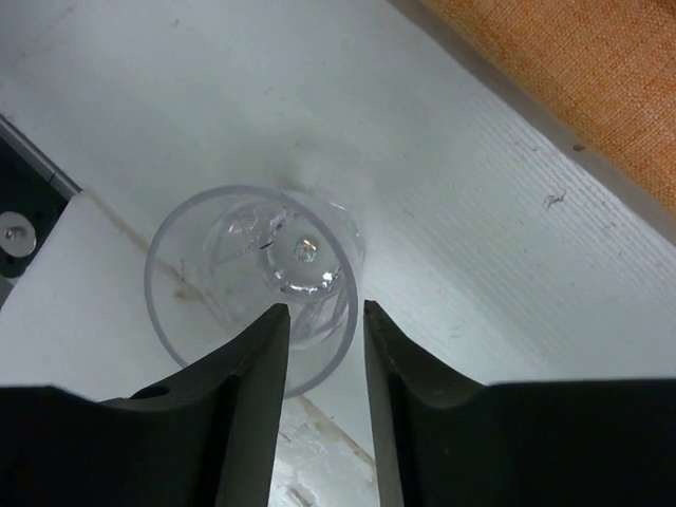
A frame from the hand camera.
Guess how far point (x=194, y=53) is from the lens. (Unit: mm)
Answer:
~222 millimeters
Camera-to-point (x=250, y=125) range? (Unit: mm)
Answer:
~226 millimeters
Give me the direct distance from point (x=98, y=25) to point (x=443, y=280). (Unit: mm)
Answer:
~236 millimeters
What's the z-distance of point (x=98, y=25) from the camera? (Unit: mm)
Answer:
~228 millimeters
How far is it from point (x=305, y=97) over to point (x=338, y=21)? (Unit: mm)
Answer:
~40 millimeters
Depth estimate for point (x=305, y=97), please. (Unit: mm)
Answer:
~218 millimeters
